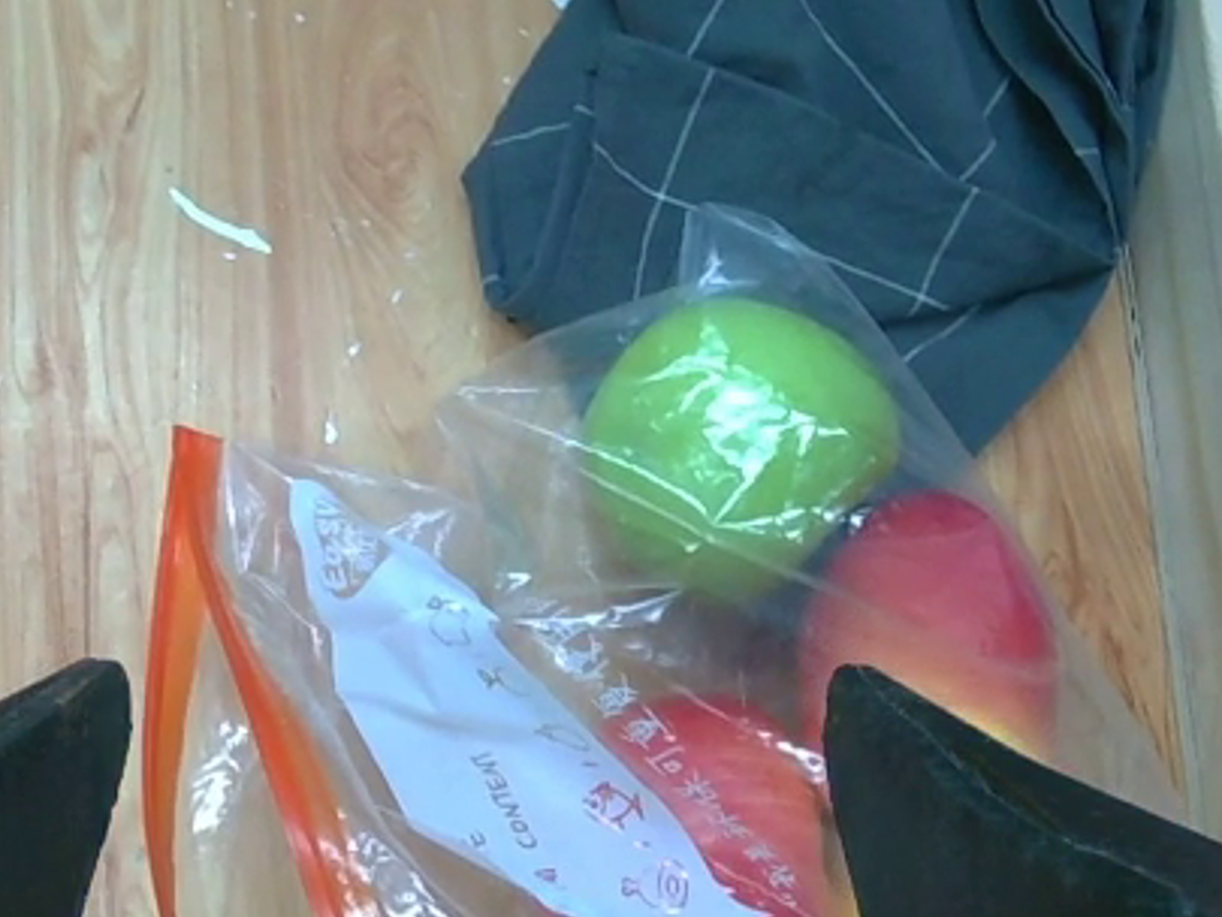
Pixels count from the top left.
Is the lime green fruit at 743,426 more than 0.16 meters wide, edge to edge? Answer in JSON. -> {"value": false}
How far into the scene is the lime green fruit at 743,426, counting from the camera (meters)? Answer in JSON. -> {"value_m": 0.28}
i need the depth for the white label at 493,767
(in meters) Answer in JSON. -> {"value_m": 0.25}
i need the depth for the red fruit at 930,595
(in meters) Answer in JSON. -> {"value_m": 0.26}
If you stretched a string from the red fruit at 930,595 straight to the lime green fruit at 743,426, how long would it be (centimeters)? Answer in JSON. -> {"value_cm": 6}
